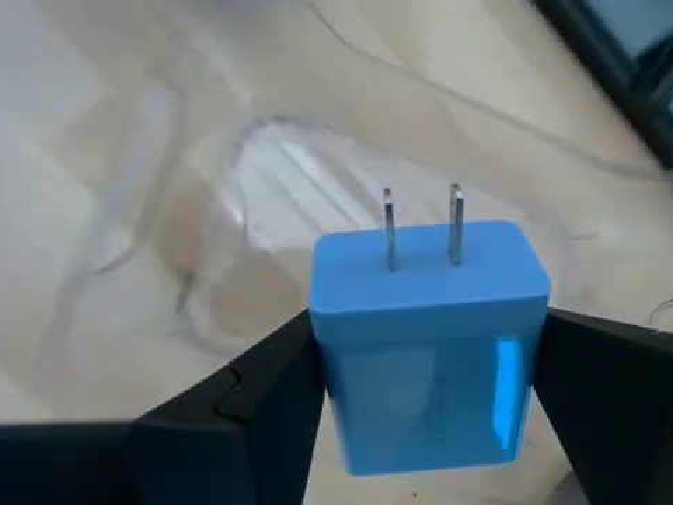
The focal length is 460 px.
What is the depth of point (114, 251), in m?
0.245
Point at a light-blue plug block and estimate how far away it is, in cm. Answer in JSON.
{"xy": [429, 344], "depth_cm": 8.6}
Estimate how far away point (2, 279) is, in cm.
23.3
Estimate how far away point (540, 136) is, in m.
0.301
